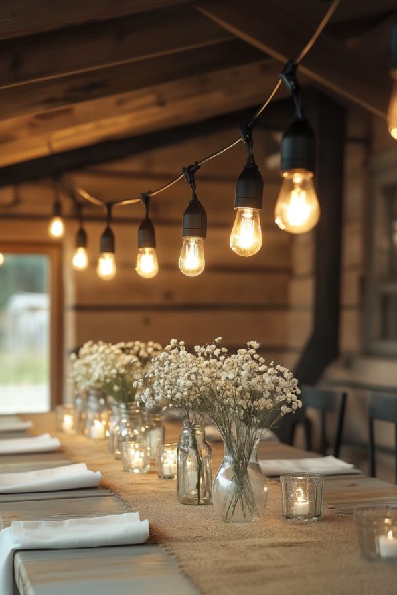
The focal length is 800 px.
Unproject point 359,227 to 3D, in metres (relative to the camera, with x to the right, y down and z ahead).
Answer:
(1.07, -0.47, 5.30)

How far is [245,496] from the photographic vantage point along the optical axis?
199 cm

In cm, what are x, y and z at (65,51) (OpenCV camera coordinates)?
(-53, -98, 320)

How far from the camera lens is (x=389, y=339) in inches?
204

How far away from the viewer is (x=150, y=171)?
539cm

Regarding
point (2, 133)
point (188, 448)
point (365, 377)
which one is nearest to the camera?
point (188, 448)

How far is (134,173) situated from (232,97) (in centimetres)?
98

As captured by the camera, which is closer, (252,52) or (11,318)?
(252,52)

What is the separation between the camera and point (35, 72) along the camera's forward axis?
10.3 feet

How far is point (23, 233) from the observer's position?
522 centimetres

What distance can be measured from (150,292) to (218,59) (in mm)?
1803

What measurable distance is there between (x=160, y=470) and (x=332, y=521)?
0.71 m

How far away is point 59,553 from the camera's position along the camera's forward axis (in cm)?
174

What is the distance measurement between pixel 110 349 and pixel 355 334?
2.50 m

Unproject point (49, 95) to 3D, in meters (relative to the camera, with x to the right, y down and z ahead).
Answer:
(-0.68, -0.92, 3.63)

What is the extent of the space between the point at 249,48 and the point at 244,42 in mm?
39

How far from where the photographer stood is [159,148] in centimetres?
540

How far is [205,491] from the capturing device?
2198 mm

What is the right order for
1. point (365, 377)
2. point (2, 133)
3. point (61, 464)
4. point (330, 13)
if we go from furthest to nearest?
point (365, 377)
point (2, 133)
point (61, 464)
point (330, 13)

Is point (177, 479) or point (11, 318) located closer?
point (177, 479)

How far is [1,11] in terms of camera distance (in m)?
2.54

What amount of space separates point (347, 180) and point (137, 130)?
1460 millimetres

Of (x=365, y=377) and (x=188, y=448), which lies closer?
(x=188, y=448)
